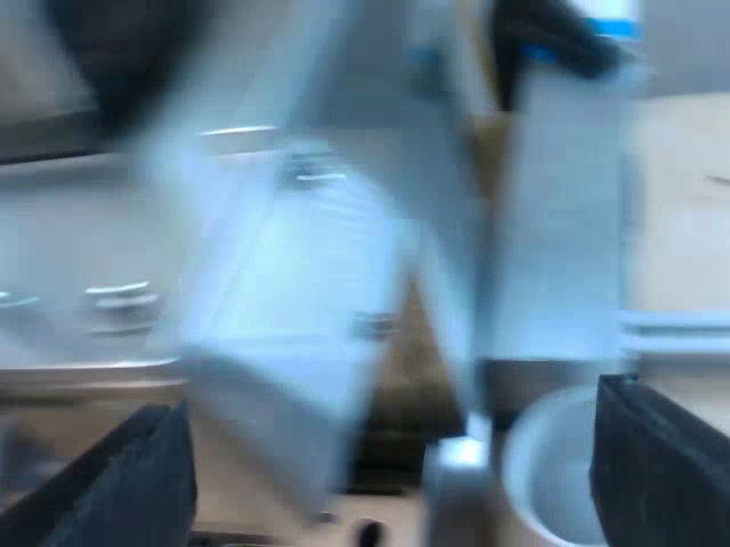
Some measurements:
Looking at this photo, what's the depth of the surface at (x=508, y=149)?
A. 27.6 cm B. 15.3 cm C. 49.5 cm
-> C
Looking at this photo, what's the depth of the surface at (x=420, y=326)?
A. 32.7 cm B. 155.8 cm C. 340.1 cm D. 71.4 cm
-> A
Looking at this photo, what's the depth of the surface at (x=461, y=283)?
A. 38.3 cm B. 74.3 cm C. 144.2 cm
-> A
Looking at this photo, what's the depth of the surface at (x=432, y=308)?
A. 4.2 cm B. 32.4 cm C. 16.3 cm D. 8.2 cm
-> B
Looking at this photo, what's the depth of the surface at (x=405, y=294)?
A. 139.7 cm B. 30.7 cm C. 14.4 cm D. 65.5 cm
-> B
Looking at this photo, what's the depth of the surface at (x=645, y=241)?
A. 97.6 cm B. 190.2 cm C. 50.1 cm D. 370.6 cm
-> C
